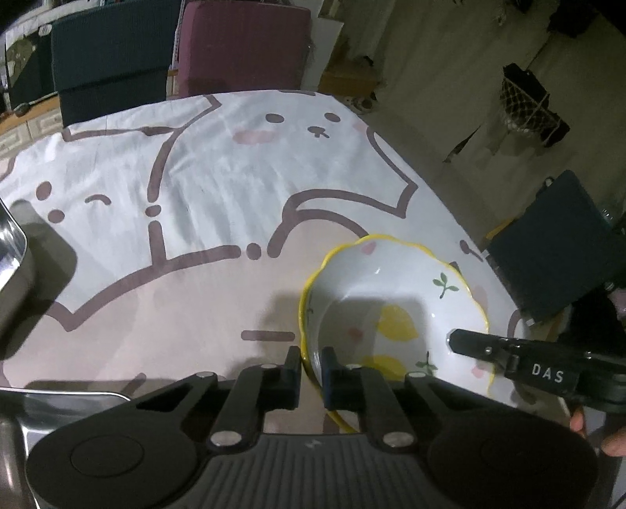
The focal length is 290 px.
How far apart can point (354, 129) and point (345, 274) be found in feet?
0.852

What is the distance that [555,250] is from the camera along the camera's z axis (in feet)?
2.406

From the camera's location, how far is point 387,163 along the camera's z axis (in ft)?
1.096

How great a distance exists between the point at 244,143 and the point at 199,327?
20.2 centimetres

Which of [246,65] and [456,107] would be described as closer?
[246,65]

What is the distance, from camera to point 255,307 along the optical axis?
0.197 m

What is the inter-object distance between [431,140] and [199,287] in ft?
8.207

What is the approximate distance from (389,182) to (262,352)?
0.789 ft

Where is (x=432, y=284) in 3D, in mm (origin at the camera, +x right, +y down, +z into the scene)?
(93, -2, 212)

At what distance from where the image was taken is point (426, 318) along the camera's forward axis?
0.709 feet

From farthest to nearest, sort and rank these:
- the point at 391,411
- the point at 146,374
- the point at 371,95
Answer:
the point at 371,95 → the point at 146,374 → the point at 391,411

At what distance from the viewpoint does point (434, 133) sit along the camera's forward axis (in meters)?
2.031

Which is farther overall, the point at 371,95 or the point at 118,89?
the point at 371,95

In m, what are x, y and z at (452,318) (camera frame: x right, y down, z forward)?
(0.109, 0.025, 0.208)

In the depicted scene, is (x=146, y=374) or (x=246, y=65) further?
(x=246, y=65)

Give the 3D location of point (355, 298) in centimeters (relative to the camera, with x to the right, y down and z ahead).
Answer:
(3.1, 0.9, 20.9)

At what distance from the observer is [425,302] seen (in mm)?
217

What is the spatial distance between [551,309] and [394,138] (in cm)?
172.1

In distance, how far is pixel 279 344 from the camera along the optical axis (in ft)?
0.621

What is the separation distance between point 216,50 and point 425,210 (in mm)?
1518

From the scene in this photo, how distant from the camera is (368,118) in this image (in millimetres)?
2029

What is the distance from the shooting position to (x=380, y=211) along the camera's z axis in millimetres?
283

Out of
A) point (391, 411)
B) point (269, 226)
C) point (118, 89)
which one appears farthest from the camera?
point (118, 89)
